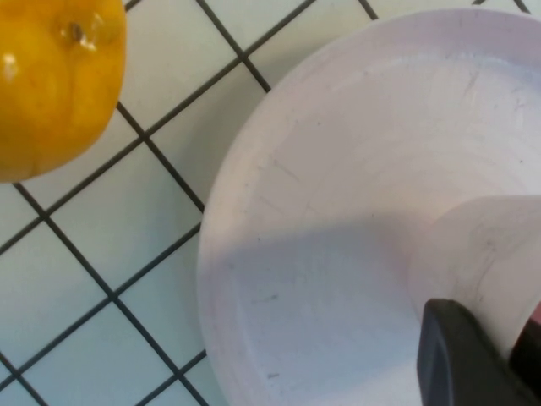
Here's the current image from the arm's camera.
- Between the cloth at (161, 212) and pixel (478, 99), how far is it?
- not visible
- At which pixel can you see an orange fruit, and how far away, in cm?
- (51, 77), 13.6 cm
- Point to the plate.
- (339, 169)
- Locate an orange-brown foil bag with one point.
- not in this picture
